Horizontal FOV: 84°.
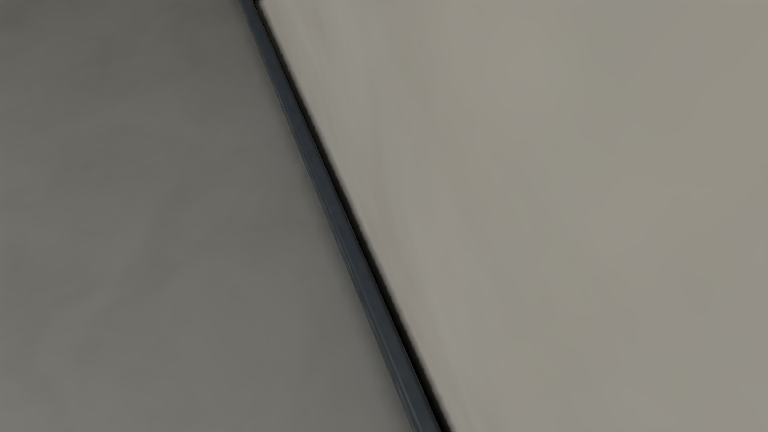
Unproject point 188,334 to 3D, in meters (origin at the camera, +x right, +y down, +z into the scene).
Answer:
(-0.481, 0.292, 1.045)

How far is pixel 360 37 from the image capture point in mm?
459

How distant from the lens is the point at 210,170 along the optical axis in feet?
4.338

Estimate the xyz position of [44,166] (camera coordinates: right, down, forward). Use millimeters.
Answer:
(-1081, -158, 1352)

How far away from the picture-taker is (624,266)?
188 millimetres

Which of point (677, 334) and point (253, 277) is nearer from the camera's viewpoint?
point (677, 334)

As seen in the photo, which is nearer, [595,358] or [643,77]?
[643,77]

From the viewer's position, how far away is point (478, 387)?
1.641ft

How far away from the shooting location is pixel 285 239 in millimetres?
1181

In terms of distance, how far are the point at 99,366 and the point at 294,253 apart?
0.524 m

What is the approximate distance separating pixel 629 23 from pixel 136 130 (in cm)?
158.9

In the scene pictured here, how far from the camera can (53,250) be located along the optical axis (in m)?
1.185

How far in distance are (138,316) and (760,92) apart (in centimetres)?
123.5

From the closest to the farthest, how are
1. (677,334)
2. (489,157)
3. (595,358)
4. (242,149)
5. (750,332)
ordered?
1. (750,332)
2. (677,334)
3. (595,358)
4. (489,157)
5. (242,149)

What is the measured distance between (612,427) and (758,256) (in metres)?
0.160

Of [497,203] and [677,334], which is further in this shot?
[497,203]

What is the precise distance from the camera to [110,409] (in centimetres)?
95.8

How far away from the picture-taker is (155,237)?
3.930ft

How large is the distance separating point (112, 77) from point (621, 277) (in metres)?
1.857

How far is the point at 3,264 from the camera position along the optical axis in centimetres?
116.6

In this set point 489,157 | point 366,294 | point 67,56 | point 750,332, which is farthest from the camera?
point 67,56

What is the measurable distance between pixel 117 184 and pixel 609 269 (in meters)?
1.446

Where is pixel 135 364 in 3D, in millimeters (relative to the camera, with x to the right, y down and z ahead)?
(-591, 353, 1010)
